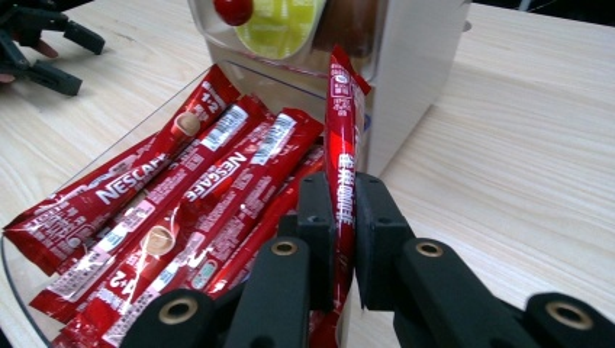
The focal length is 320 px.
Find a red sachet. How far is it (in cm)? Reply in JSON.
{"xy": [45, 234], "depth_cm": 14.0}
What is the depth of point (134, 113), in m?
0.323
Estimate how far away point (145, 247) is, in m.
0.149
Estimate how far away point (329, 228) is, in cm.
7.2
